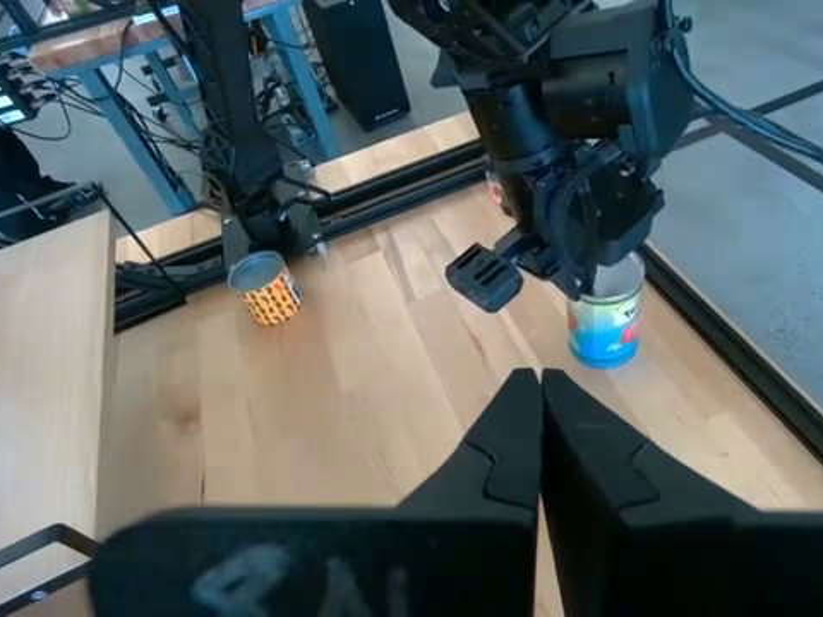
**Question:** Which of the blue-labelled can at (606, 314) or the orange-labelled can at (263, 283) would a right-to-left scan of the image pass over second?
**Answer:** the orange-labelled can

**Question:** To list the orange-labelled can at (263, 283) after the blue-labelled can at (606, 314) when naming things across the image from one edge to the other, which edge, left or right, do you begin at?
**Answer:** right

